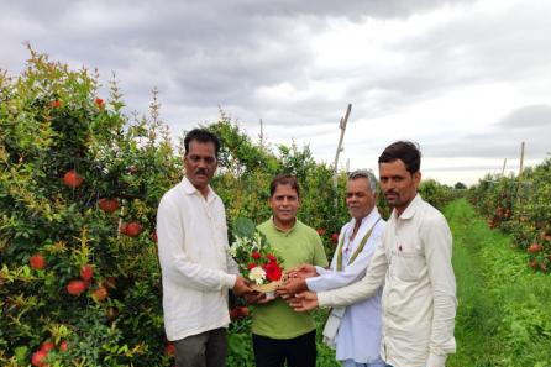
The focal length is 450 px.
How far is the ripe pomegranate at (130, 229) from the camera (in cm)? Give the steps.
Endpoints: (121, 229), (141, 229)
Real size ≈ 12.8 cm
Size in pixels = 141 − 121 = 20 px
Distance from the camera = focal length × real size ÷ size in pixels = 450 × 12.8 ÷ 20 = 288.0 cm
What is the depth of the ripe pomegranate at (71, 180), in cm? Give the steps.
Endpoints: (64, 173), (80, 185)
Real size ≈ 11.2 cm
Size in pixels = √((80 − 64)² + (185 − 173)²) = 20 px
Distance from the camera = focal length × real size ÷ size in pixels = 450 × 11.2 ÷ 20 = 252.0 cm
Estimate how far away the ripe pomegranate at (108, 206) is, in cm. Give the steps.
Endpoints: (99, 205), (118, 205)
Real size ≈ 11.7 cm
Size in pixels = 118 − 99 = 19 px
Distance from the camera = focal length × real size ÷ size in pixels = 450 × 11.7 ÷ 19 = 277.1 cm
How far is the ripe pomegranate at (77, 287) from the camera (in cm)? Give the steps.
Endpoints: (66, 287), (86, 287)
Real size ≈ 10.2 cm
Size in pixels = 86 − 66 = 20 px
Distance from the camera = focal length × real size ÷ size in pixels = 450 × 10.2 ÷ 20 = 229.5 cm
